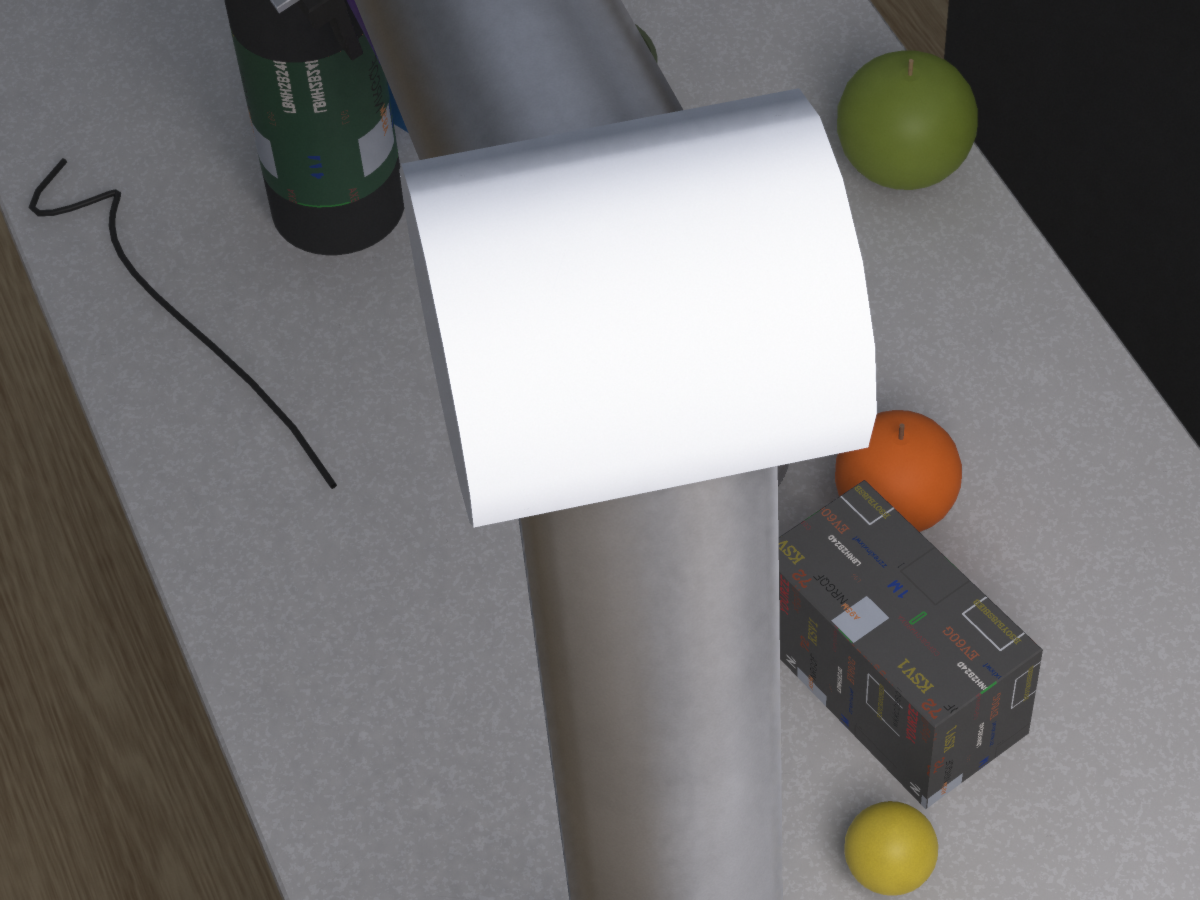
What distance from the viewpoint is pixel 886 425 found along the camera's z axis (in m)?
1.291

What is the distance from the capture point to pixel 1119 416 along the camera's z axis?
1359 mm

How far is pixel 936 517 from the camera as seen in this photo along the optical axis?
129.3 centimetres

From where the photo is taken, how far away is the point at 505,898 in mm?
1209

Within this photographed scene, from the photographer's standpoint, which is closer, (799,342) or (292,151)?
(799,342)

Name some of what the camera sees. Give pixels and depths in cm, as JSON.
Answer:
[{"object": "ball", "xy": [891, 848], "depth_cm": 117.1}]

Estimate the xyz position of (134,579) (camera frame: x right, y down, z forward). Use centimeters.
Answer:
(-42.5, 11.8, 238.2)

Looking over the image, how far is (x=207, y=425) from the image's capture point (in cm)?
138.3

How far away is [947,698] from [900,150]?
362mm

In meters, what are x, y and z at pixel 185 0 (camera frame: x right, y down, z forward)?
(-0.251, -0.272, 1.578)

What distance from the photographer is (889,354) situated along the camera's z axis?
139.1cm

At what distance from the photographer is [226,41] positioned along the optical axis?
5.104 feet

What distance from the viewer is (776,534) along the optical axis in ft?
2.268

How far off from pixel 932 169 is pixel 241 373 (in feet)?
1.281

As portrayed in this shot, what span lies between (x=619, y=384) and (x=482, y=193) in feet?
0.178

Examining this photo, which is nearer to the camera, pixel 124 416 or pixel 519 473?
pixel 519 473

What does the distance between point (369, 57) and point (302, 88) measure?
0.040 m

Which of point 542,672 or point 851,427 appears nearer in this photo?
point 851,427
